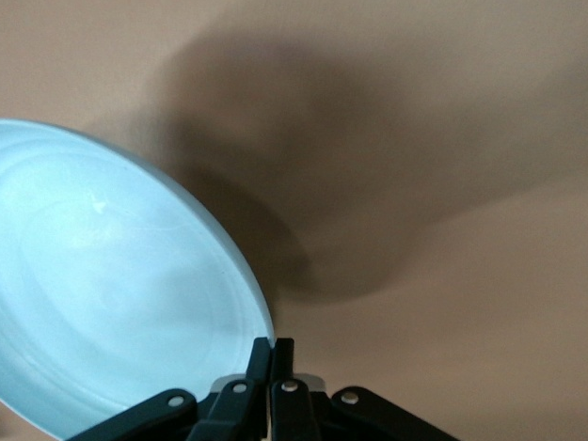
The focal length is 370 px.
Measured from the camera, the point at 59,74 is 23 centimeters away.
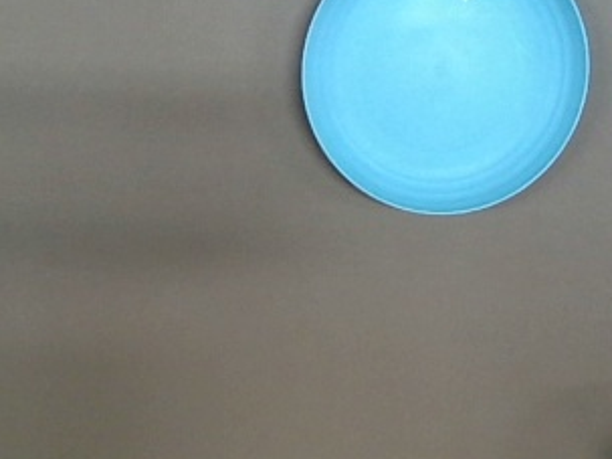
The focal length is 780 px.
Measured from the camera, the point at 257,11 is 55 centimeters away.
